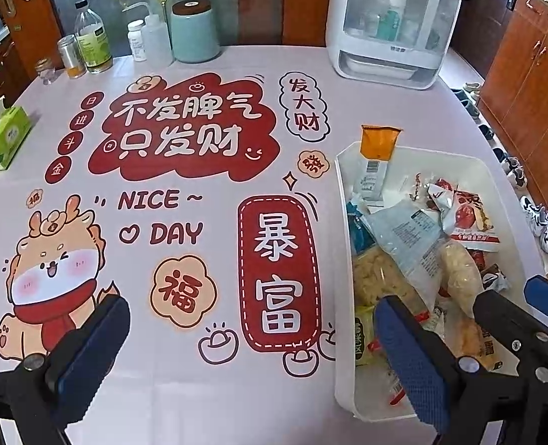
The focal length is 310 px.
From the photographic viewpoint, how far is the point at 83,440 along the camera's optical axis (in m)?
0.235

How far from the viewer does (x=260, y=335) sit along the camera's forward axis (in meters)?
0.326

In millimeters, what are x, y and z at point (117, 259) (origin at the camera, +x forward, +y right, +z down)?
(361, -202, 50)

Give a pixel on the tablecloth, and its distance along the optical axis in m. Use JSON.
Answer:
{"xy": [200, 399], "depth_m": 0.283}

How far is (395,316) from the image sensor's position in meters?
0.097

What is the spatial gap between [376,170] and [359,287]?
0.490 feet

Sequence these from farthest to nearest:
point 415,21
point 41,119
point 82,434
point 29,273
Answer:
1. point 41,119
2. point 415,21
3. point 29,273
4. point 82,434

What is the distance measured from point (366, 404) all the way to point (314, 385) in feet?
0.208

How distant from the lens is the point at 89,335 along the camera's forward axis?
8.0 cm

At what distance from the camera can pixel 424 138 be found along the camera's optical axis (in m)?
0.518

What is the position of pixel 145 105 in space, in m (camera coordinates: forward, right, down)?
(0.530, -0.247, -0.227)

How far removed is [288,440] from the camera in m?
0.265

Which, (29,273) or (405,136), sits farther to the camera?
(405,136)

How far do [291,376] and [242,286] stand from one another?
120 mm

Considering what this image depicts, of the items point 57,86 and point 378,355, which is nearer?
point 378,355

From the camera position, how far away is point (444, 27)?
0.460 m

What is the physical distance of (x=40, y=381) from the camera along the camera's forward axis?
57mm

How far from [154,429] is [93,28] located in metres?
0.779
